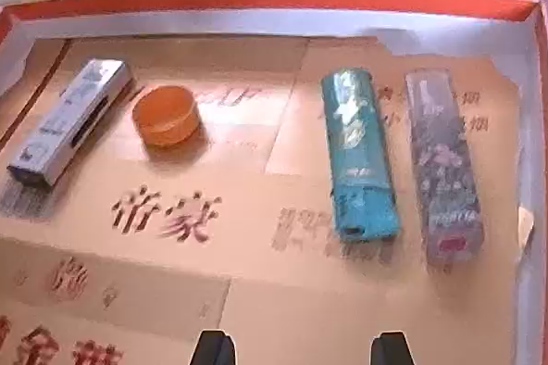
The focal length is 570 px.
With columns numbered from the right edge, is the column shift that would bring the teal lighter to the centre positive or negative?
Positive.
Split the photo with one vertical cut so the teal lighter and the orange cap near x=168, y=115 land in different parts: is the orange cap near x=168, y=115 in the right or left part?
Left.
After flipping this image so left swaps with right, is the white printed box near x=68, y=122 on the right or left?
Right.
